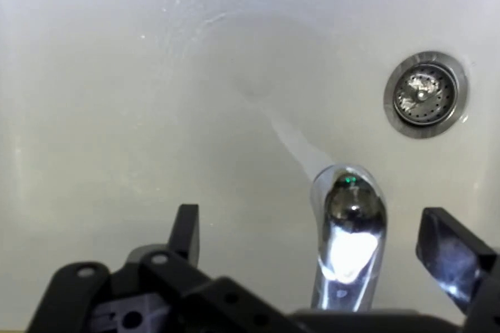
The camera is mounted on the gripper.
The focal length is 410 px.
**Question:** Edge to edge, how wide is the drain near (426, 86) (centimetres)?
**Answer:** 10.7 centimetres

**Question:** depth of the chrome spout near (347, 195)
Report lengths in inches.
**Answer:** 6.9 inches

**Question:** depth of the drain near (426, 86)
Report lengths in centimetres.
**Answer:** 53.2 centimetres

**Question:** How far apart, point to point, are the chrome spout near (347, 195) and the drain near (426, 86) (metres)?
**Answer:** 0.431 metres

